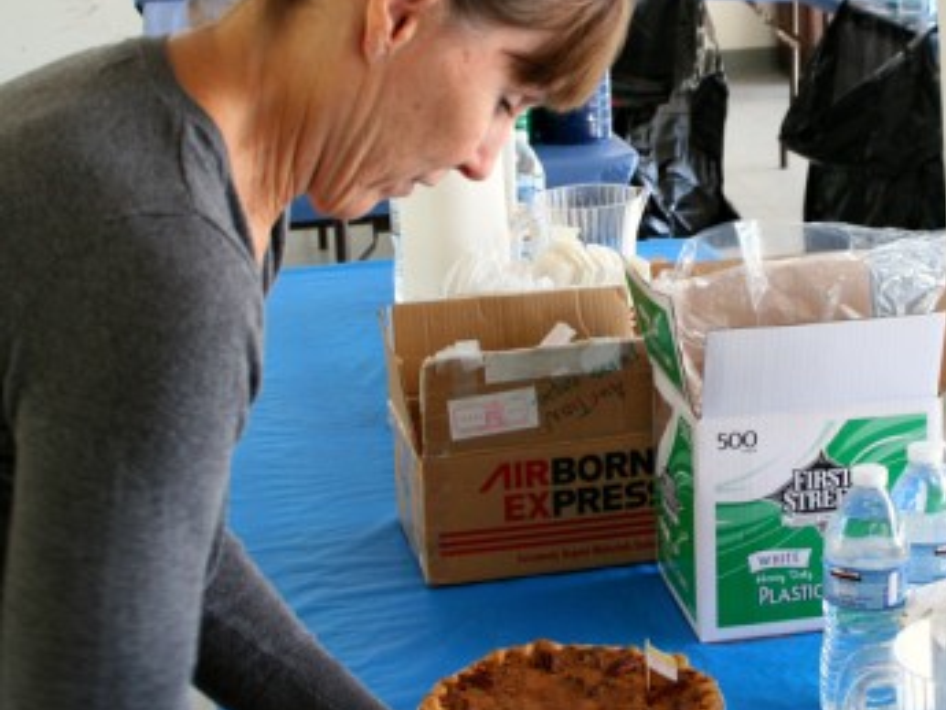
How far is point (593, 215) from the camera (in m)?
2.76
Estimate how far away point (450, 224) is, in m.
2.35
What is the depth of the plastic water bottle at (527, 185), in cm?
267.4
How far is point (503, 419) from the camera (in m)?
1.81
